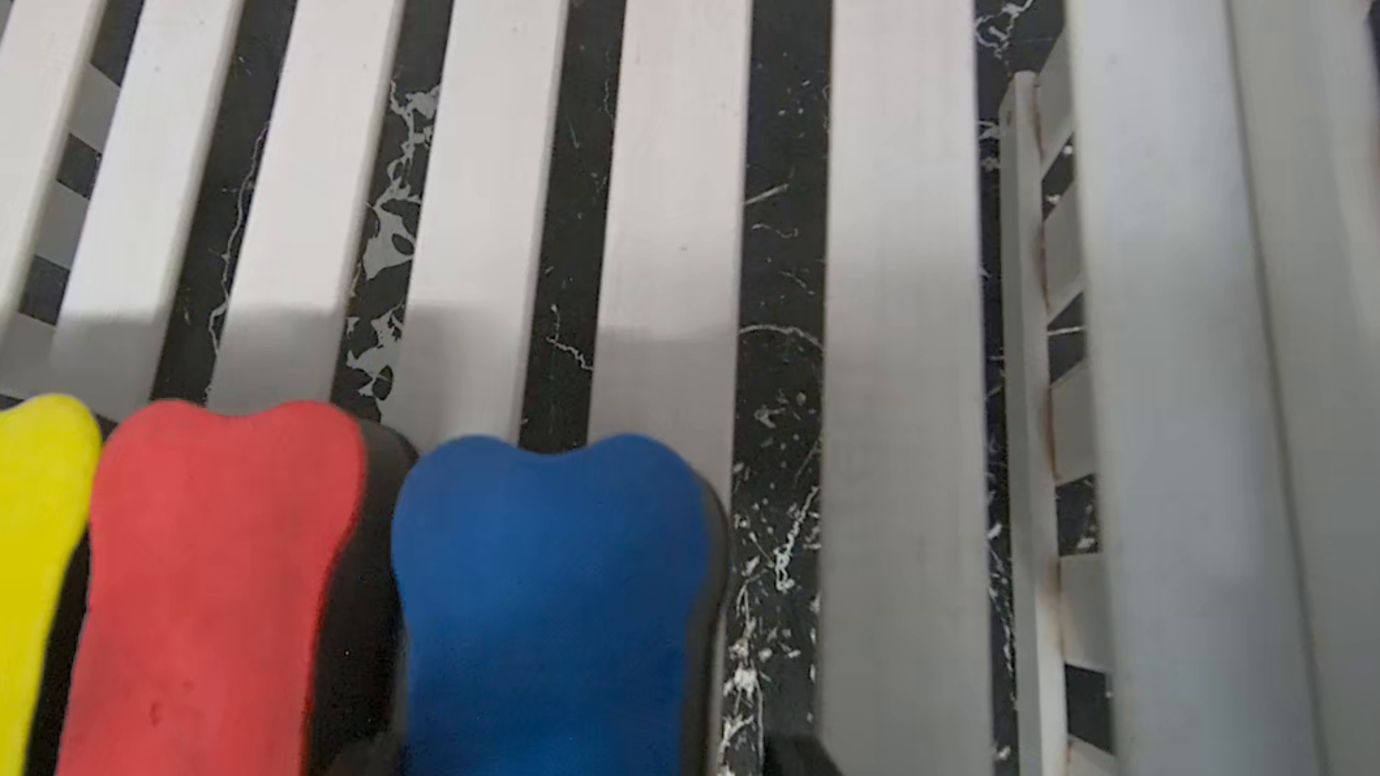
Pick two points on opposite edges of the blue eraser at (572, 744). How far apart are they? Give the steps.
True size ≈ 3.2 cm
Opposite edges: (405, 744), (716, 744)
Size in pixels = 716 - 405 = 311 px
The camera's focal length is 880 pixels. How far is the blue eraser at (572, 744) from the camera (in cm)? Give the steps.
Distance = focal length × true size / size in pixels = 880 × 3.2 / 311 = 9.1 cm
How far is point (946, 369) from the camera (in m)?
0.114
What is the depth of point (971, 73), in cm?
12.5
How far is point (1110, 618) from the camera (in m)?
0.102
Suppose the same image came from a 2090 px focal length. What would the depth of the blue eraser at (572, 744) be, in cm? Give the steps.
Distance = focal length × true size / size in pixels = 2090 × 3.2 / 311 = 21.5 cm
